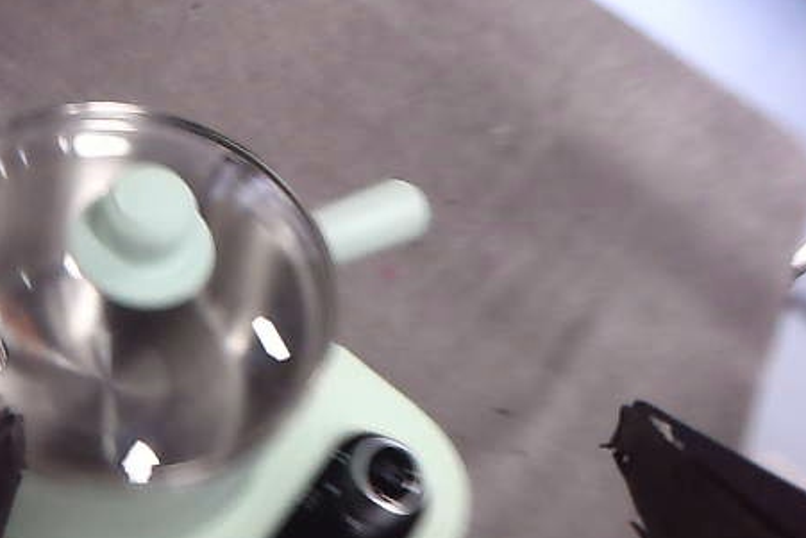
**Question:** Left/right offset of the pot located at (x=43, y=513) with respect to the end effector (cm)?
**Answer:** Left: 9.6 cm.

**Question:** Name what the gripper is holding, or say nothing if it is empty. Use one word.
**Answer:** Nothing

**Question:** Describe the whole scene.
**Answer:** A pot with a clear lid and pale green knob and handle sits on a pale green appliance with a black control panel and a dial. They rest on a brownish-grey surface, with dark gripper parts showing at the lower edges. The picture is somewhat blurry.

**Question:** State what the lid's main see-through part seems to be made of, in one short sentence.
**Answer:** It seems to be made of clear glass.

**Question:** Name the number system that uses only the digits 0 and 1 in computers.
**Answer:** The binary system

**Question:** Is the pot located at (x=43, y=513) beyond where the jaws end up after a 20 cm advance along their pointing direction?
**Answer:** No.

